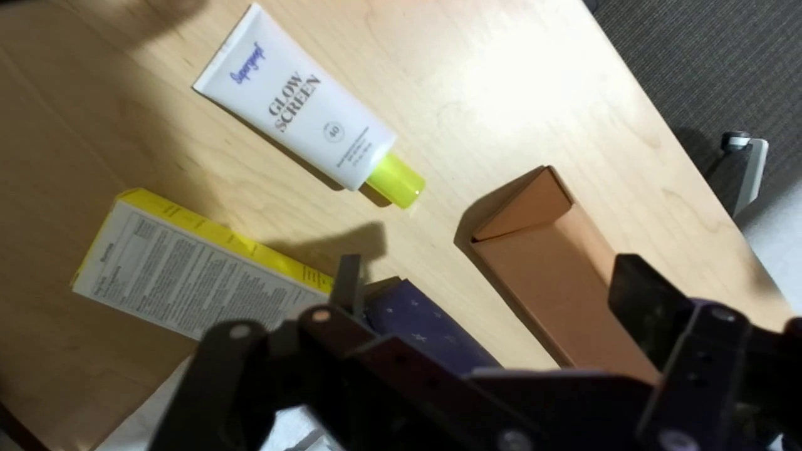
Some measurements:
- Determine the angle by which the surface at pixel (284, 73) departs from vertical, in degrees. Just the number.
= 77
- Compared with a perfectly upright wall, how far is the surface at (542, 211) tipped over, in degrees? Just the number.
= 1
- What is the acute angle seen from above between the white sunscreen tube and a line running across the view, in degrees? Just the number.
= 39
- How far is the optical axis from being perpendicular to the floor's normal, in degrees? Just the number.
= 73
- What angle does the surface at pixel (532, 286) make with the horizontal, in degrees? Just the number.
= 53
